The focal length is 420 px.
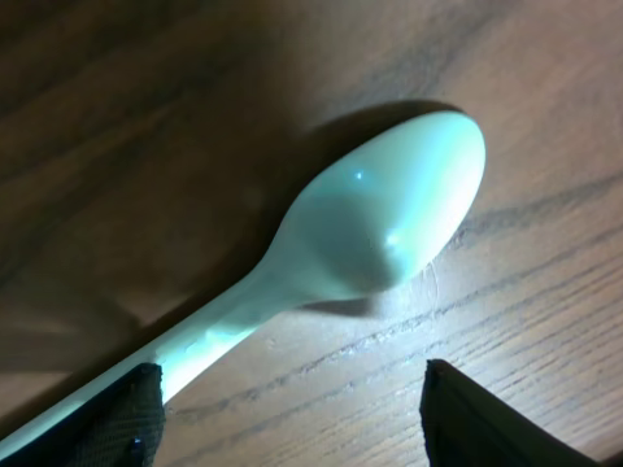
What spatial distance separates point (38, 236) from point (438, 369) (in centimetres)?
8.5

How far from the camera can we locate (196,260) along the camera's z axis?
3.58 inches

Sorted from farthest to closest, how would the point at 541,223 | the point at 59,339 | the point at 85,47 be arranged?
the point at 541,223 > the point at 59,339 > the point at 85,47

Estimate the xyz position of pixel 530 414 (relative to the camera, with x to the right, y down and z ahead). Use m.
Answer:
(0.075, 0.062, 0.148)

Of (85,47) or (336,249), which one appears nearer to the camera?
(85,47)

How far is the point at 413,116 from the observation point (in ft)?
0.29

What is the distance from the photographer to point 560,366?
0.14m

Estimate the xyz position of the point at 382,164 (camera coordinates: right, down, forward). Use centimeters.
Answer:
(1.4, -1.4, 8.7)

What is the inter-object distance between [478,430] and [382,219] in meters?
0.04

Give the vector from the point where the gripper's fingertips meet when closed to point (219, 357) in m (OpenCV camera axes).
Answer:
(-0.015, -0.004, 0.006)

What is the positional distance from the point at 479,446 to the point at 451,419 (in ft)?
0.03

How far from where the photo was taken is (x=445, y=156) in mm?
89

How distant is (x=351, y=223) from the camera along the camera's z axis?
0.09 meters

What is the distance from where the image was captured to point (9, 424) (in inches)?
3.80

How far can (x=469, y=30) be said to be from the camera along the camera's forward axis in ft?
0.28

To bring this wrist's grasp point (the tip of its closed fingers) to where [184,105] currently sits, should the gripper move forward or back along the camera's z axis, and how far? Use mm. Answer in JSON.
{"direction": "back", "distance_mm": 18}

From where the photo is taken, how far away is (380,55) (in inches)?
3.24

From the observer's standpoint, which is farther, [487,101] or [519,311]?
[519,311]

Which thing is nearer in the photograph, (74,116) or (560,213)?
(74,116)

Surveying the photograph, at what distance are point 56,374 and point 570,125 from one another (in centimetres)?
13.3

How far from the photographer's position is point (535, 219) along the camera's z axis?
0.364ft

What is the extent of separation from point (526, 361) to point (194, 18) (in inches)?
5.21

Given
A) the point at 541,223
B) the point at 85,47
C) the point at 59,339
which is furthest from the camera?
the point at 541,223

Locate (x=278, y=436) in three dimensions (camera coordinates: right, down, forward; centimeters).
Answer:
(-1.0, 5.9, 12.2)

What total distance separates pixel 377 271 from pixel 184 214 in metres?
0.04

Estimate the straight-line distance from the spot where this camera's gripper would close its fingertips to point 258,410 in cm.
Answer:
2.6

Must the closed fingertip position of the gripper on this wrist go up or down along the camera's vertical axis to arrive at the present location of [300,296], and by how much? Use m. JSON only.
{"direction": "up", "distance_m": 0.019}
